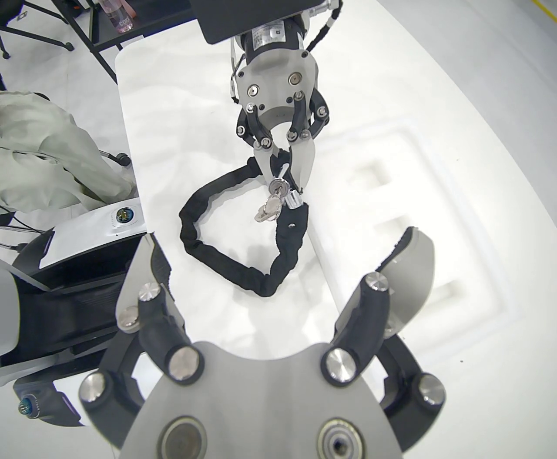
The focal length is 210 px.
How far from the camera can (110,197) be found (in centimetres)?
73.3

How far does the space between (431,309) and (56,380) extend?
0.86 meters

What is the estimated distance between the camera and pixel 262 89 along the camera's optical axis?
186mm

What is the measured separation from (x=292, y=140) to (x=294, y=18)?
111 mm

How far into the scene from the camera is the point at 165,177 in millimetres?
334

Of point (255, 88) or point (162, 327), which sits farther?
point (255, 88)

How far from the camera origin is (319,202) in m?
0.28

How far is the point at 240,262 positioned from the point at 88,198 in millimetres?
673

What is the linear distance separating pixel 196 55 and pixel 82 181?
1.840 feet

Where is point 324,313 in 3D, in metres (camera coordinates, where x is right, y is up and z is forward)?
(0.072, -0.122, 0.272)

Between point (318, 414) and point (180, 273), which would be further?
point (180, 273)

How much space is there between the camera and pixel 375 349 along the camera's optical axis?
6.5cm

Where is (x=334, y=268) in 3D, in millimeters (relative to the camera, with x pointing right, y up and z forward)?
(79, -58, 255)

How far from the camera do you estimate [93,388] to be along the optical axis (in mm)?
60

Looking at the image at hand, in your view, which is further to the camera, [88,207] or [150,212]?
[88,207]

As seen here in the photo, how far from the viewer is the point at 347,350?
6.2cm

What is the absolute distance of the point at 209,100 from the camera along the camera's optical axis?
0.37 m

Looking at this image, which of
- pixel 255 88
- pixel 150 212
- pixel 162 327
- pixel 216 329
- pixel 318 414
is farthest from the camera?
pixel 150 212

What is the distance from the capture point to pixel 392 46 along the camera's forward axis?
38.6cm

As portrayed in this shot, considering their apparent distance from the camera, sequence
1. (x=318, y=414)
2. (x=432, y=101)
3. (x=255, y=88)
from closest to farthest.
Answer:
(x=318, y=414)
(x=255, y=88)
(x=432, y=101)

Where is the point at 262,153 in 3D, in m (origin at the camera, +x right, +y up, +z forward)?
(-0.008, 0.066, 0.200)

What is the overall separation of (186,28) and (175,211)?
0.43 m

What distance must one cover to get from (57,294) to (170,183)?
0.55 metres
